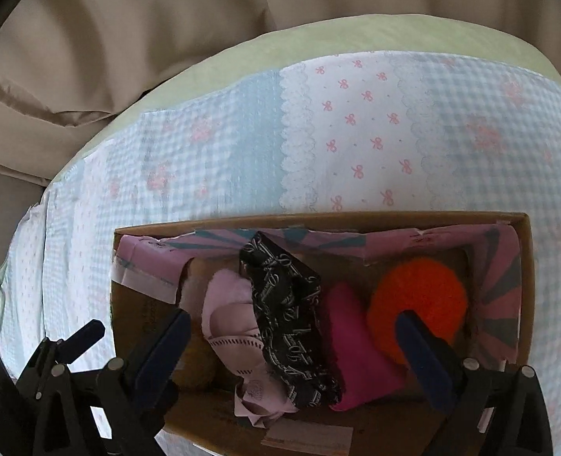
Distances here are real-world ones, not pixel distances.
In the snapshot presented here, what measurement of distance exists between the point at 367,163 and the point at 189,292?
0.757ft

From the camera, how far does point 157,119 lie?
14.43 inches

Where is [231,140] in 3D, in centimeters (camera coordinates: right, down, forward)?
(-6.3, -11.1, 28.7)

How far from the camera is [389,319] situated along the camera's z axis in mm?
138

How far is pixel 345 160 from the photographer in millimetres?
229

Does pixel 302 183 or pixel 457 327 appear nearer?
pixel 457 327

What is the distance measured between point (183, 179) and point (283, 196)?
14.9 cm

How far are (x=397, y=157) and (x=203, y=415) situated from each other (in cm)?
30.1

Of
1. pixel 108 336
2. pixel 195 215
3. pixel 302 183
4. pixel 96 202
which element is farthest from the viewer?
pixel 96 202

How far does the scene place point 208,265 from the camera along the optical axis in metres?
0.252

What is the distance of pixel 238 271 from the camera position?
22.8cm

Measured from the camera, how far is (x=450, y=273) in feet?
0.434

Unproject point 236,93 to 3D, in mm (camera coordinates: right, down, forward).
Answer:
(-65, -195, 307)

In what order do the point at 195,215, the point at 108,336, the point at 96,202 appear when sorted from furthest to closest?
the point at 96,202 > the point at 108,336 > the point at 195,215

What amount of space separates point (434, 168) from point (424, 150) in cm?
2.1

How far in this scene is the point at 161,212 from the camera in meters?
0.306

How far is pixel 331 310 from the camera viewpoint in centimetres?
16.4

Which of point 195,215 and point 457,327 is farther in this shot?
point 195,215

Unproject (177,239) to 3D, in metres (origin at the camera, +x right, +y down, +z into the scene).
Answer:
(-0.082, 0.009, 0.180)

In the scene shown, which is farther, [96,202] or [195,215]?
[96,202]

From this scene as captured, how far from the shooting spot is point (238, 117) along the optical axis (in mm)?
292

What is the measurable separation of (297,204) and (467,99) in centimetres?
24.2

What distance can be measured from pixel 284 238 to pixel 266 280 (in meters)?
0.030
